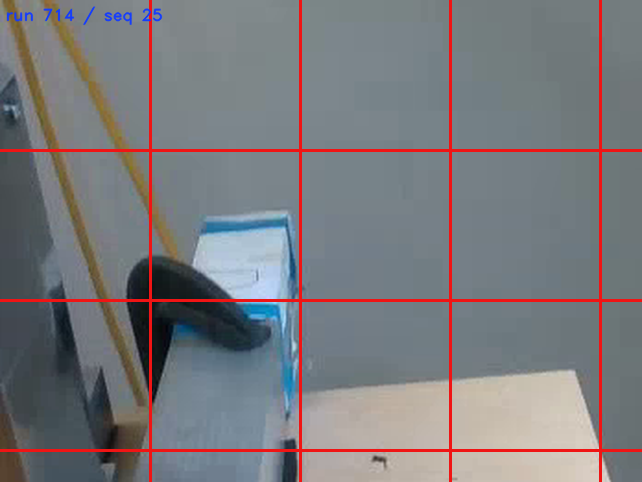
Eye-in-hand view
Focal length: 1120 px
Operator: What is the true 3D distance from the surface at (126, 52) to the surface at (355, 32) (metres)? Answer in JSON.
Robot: {"value_m": 0.25}
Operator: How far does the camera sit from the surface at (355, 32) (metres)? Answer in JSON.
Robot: {"value_m": 1.27}
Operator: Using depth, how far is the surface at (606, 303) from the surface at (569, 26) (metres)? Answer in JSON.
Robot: {"value_m": 0.36}
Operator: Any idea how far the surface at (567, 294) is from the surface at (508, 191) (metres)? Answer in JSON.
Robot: {"value_m": 0.16}
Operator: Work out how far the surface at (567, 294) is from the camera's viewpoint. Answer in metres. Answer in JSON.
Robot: {"value_m": 1.39}
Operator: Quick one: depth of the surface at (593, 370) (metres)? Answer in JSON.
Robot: {"value_m": 1.44}
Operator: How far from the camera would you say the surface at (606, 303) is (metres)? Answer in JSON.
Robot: {"value_m": 1.40}
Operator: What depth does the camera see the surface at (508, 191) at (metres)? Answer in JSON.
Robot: {"value_m": 1.34}
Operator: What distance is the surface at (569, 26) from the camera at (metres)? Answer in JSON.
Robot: {"value_m": 1.26}
